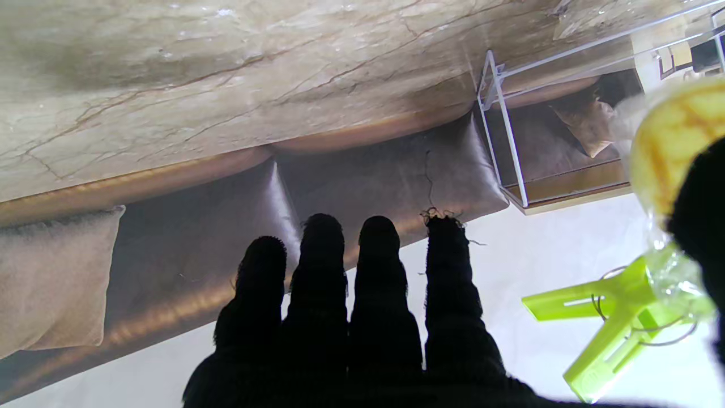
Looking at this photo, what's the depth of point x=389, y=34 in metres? 0.231 metres
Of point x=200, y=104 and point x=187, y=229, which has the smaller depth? Point x=200, y=104
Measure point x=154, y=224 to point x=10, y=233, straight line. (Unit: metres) 0.155 metres
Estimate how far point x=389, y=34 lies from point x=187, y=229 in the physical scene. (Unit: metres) 0.382 metres
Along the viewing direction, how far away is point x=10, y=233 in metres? 0.373 metres
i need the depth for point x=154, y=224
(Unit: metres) 0.432 metres
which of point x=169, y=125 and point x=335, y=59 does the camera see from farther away Point x=169, y=125
